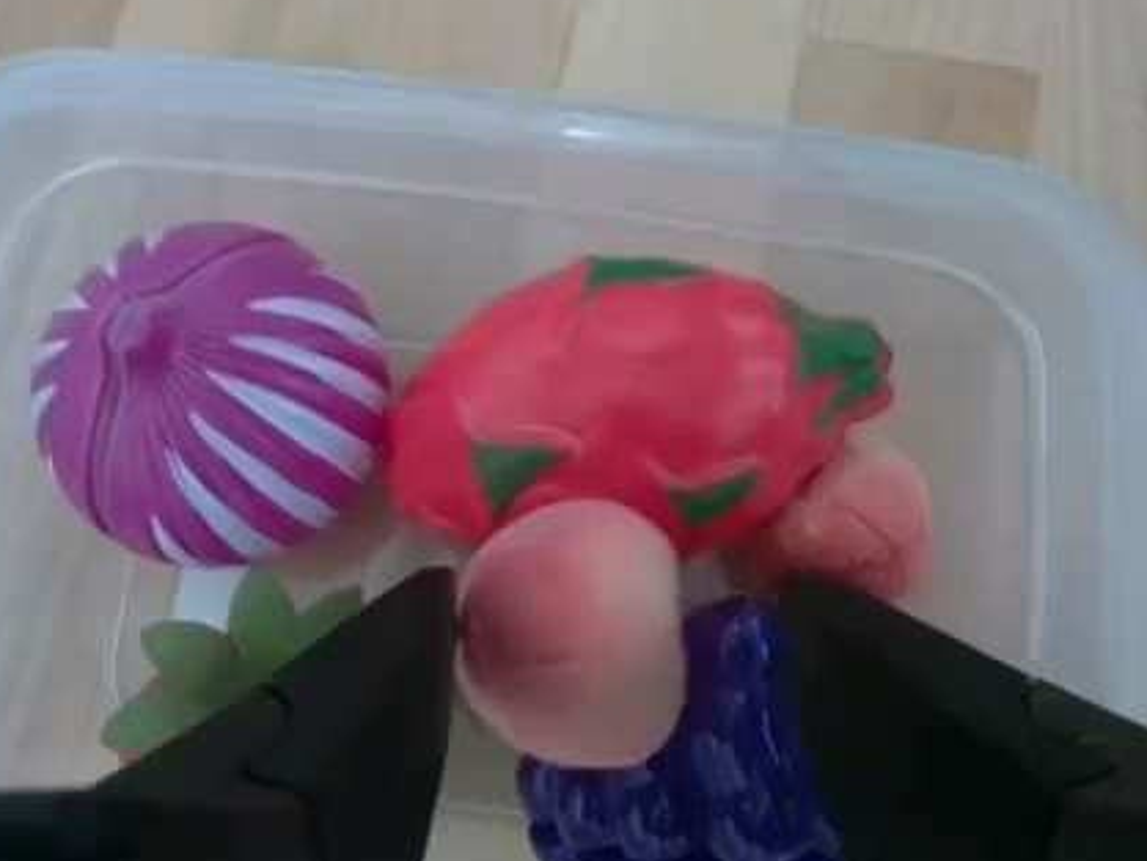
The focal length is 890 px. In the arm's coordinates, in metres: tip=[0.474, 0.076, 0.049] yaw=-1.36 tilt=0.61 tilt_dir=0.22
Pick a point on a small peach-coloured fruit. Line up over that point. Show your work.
Small peach-coloured fruit: at (573, 625)
Spot straight below the gripper: (625, 614)
Error right in the image ≈ -0.007 m
Error up in the image ≈ -0.003 m
Image right, in the arm's axes = (cos(yaw), sin(yaw)) = (cos(-1.36), sin(-1.36)) = (0.209, -0.978)
Image up, in the arm's axes = (-sin(yaw), cos(yaw)) = (0.978, 0.209)
Move = error right × image right + error up × image up = -0.007 × (0.209, -0.978) + (-0.003) × (0.978, 0.209) = (-0.004, 0.006) m
Target = tip + move = (0.474, 0.076) + (-0.004, 0.006) = (0.470, 0.082) m
Length of the move = √((-0.004)² + 0.006²) = 0.007 m
Lined up already (within 0.02 m)? 0.007 < 0.02, so yes
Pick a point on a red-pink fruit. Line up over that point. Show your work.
Red-pink fruit: at (634, 411)
Spot straight below the gripper: (625, 614)
Error right in the image ≈ 0.002 m
Error up in the image ≈ 0.026 m
Image right, in the arm's axes = (cos(yaw), sin(yaw)) = (cos(-1.36), sin(-1.36)) = (0.209, -0.978)
Image up, in the arm's axes = (-sin(yaw), cos(yaw)) = (0.978, 0.209)
Move = error right × image right + error up × image up = 0.002 × (0.209, -0.978) + 0.026 × (0.978, 0.209) = (0.026, 0.003) m
Target = tip + move = (0.474, 0.076) + (0.026, 0.003) = (0.500, 0.079) m
Length of the move = √(0.026² + 0.003²) = 0.026 m
Lined up already (within 0.02 m)? 0.026 ≥ 0.02, so no
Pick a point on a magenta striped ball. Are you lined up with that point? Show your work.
Magenta striped ball: at (207, 389)
Spot straight below the gripper: (625, 614)
Error right in the image ≈ -0.058 m
Error up in the image ≈ 0.032 m
Image right, in the arm's axes = (cos(yaw), sin(yaw)) = (cos(-1.36), sin(-1.36)) = (0.209, -0.978)
Image up, in the arm's axes = (-sin(yaw), cos(yaw)) = (0.978, 0.209)
Move = error right × image right + error up × image up = -0.058 × (0.209, -0.978) + 0.032 × (0.978, 0.209) = (0.019, 0.063) m
Target = tip + move = (0.474, 0.076) + (0.019, 0.063) = (0.493, 0.139) m
Length of the move = √(0.019² + 0.063²) = 0.066 m
Lined up (within 0.02 m)? 0.066 ≥ 0.02, so no
